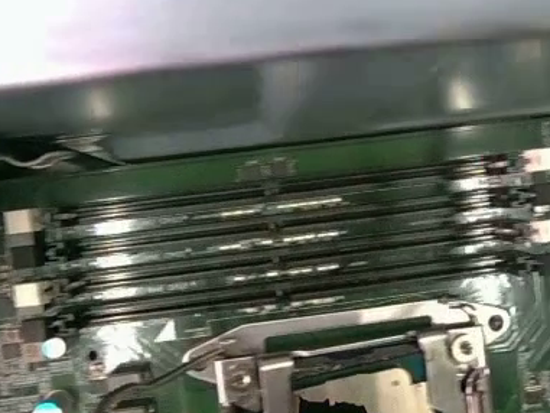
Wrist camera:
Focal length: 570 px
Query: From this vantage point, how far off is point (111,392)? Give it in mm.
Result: About 176 mm
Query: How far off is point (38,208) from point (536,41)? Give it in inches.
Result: About 6 in
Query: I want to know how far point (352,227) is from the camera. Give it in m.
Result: About 0.18 m
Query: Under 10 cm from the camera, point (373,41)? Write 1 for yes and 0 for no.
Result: 1
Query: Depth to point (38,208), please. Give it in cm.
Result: About 18 cm
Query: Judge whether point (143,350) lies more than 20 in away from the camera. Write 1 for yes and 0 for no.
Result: 0
